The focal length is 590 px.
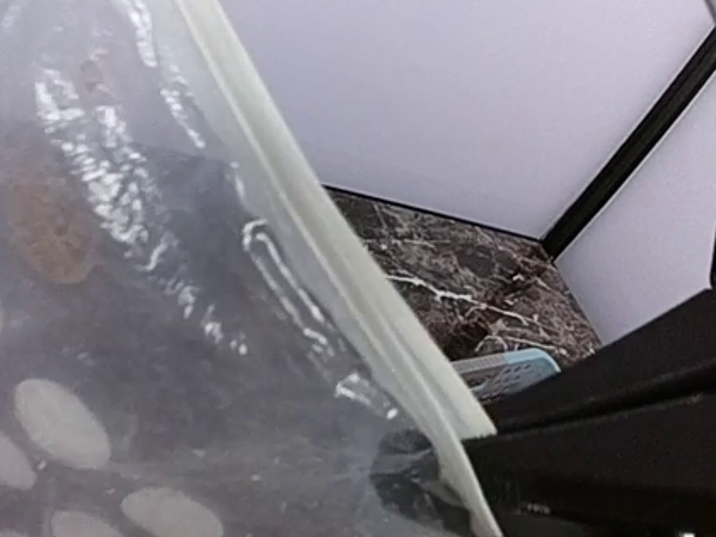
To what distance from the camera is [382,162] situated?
0.72 meters

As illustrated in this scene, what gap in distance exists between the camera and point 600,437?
0.09 m

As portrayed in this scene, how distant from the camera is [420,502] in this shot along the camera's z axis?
4.43 inches

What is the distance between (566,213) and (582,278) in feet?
0.35

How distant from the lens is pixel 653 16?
667 mm

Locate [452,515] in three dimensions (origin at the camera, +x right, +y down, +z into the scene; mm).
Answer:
(19, 50, 110)

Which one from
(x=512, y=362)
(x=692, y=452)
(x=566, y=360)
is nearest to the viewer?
(x=692, y=452)

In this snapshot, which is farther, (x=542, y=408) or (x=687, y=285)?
(x=687, y=285)

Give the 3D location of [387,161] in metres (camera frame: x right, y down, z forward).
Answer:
(0.037, -0.134, 0.722)

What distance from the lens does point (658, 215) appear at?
0.80 metres

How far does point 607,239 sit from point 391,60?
0.48m

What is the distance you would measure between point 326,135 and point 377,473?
589mm

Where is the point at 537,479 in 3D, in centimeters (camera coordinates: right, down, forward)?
(3.0, 3.5, 9.0)

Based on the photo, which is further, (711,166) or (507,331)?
(711,166)

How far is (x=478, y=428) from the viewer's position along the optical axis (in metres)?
0.10

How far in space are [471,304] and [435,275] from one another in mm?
53

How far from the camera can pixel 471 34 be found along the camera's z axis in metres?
0.62

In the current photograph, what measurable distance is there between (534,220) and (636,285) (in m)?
0.19

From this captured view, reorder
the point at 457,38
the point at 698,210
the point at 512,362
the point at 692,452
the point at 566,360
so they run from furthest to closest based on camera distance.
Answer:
the point at 698,210, the point at 566,360, the point at 457,38, the point at 512,362, the point at 692,452

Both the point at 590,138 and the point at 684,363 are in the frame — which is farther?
the point at 590,138

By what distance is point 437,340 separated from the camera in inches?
23.12

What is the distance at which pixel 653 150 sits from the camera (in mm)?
818

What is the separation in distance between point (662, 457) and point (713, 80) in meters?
0.87
